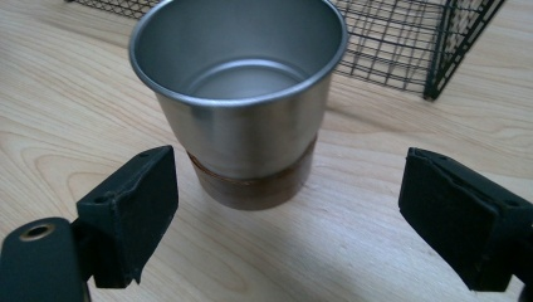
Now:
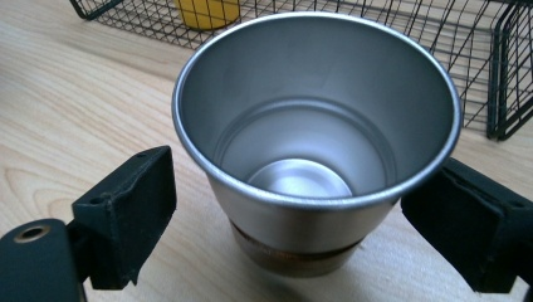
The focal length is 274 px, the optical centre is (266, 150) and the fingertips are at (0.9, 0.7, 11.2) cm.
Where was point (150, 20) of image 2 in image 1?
[128, 1]
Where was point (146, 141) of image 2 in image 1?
[123, 106]
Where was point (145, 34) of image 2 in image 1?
[123, 14]
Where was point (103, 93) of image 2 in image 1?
[84, 67]
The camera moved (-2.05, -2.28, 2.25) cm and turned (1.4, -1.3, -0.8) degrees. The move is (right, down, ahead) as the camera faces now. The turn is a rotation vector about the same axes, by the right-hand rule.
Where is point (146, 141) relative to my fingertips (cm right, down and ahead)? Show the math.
Match in image 1: (123, 106)
Lens distortion: small
With the camera's turn undone = (123, 106) rotated by (-1.4, 1.3, 0.8) degrees = (132, 111)
Parallax in y = 111 - 141 = -30 px
Pixels from centre = 111 - 150 = -39 px
Depth = (focal length × move down - pixels from centre × move ahead) / parallax = (274 × (-2.28) - (-39) × 2.25) / (-30) = (-624.72 - (-87.75)) / (-30) = -536.97 / (-30) = 17.9 cm
Right of the camera = (x - centre x) × depth / focal length = (146 - 266) × 17.9 / 274 = -7.8 cm
Down from the camera = (y - centre y) × depth / focal length = (141 - 150) × 17.9 / 274 = -0.6 cm
Offset = (right, down, depth) - fingertips = (-7.8, -0.6, 17.9) - (0.9, 0.7, 11.2) = (-8.7, -1.3, 6.7) cm
Is that point where the fingertips would close? no
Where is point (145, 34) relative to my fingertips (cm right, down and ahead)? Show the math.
Match in image 1: (123, 14)
Lens distortion: small, but the shift is too small to rely on once the turn is undone
Depth by eye ≈ 25.4 cm
Right of the camera ≈ -11.3 cm
Down from the camera ≈ -10.9 cm
Offset = (right, down, depth) - fingertips = (-11.3, -10.9, 25.4) - (0.9, 0.7, 11.2) = (-12.2, -11.6, 14.2) cm
Is that point where the fingertips would close? no
